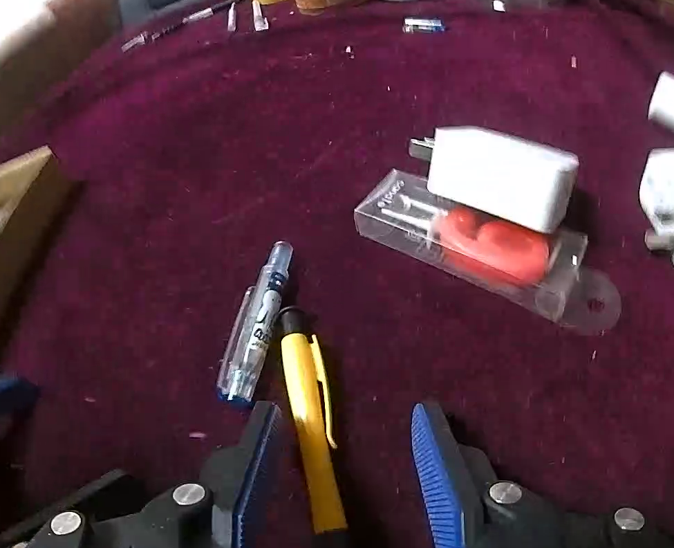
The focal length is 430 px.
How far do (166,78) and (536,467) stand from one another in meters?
0.432

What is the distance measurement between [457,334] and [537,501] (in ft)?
0.247

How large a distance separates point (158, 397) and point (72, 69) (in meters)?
1.732

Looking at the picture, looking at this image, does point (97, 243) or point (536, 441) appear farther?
point (97, 243)

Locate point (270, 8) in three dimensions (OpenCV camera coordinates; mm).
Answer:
(-80, -320, 437)

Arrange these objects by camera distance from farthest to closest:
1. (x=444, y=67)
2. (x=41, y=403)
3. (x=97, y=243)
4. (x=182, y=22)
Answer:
(x=182, y=22) > (x=444, y=67) > (x=97, y=243) > (x=41, y=403)

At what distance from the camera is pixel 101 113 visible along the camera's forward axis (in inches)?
14.74

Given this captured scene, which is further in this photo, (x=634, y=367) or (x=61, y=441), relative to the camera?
(x=61, y=441)

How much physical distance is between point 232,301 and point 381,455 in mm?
89

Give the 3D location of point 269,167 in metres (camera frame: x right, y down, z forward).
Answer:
(-0.036, -0.058, 0.225)

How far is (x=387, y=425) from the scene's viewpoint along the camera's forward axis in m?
0.127

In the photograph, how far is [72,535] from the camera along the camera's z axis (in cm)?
5.9

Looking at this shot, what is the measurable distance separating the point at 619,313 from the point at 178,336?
0.173 meters

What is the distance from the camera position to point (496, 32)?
10.82 inches

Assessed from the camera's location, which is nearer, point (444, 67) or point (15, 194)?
point (444, 67)

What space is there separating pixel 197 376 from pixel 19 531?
3.60 inches

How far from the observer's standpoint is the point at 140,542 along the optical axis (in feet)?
0.193

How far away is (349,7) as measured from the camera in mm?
366

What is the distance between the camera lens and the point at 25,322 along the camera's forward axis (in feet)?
0.678

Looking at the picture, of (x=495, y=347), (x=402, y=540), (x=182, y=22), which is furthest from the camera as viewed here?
(x=182, y=22)

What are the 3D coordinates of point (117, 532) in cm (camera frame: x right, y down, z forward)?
(-4.5, 5.1, 6.6)

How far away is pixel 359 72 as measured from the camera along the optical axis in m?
0.272

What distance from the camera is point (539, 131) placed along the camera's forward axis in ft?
0.640
